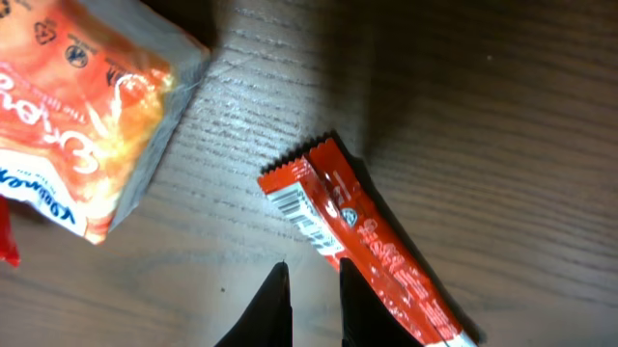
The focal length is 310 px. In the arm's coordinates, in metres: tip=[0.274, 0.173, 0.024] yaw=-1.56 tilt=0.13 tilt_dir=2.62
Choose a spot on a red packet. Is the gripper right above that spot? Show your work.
Red packet: pixel (312, 187)
Going straight down, the gripper lands at: (311, 222)
Gap right in the image ≈ 0.000 m
Gap up in the image ≈ 0.015 m
Image right, in the arm's axes = (cos(yaw), sin(yaw)) = (cos(-1.56), sin(-1.56)) = (0.011, -1.000)
Image up, in the arm's axes = (-sin(yaw), cos(yaw)) = (1.000, 0.011)
Move = gap right · image right + gap up · image up = 0.000 · (0.011, -1.000) + 0.015 · (1.000, 0.011) = (0.015, 0.000) m
Goal = tip + move = (0.274, 0.173) + (0.015, 0.000) = (0.289, 0.173) m
Length of the move = √(0.015² + 0.000²) = 0.015 m
Lined up (within 0.02 m)? 0.015 < 0.02, so yes
